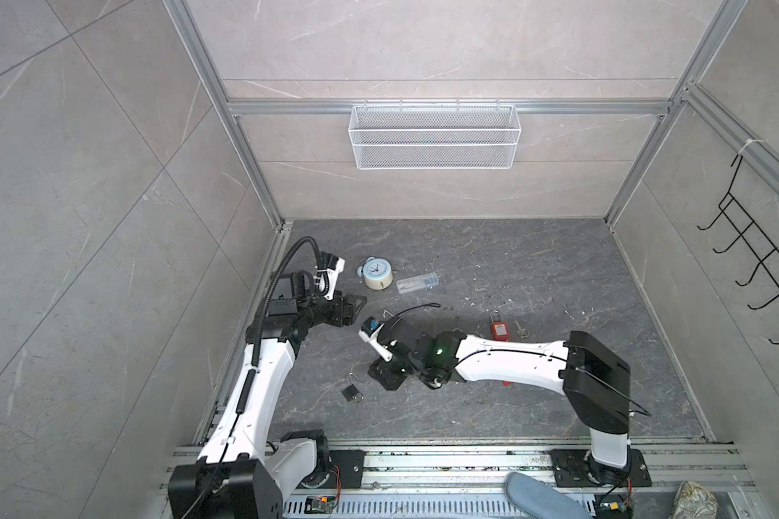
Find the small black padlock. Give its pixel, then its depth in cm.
(350, 392), 85.9 cm
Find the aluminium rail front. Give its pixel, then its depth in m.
(402, 464), 1.079 m
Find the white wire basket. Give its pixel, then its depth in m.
(380, 144), 1.012 m
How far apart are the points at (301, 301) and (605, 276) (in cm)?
89.9
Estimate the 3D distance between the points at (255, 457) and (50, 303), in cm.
41.2
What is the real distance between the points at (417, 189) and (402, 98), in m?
0.319
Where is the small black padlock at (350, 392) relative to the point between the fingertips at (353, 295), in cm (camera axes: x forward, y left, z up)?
4.1, 1.6, -24.3
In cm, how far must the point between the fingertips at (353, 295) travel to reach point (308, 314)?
16.5
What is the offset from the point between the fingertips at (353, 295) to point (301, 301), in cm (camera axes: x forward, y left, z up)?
-16.2, 6.3, 1.0
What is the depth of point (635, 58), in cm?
86.6
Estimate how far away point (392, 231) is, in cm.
121.2
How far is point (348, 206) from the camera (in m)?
1.226
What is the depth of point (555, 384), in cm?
47.8
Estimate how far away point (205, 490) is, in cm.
42.1
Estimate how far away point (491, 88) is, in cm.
91.6
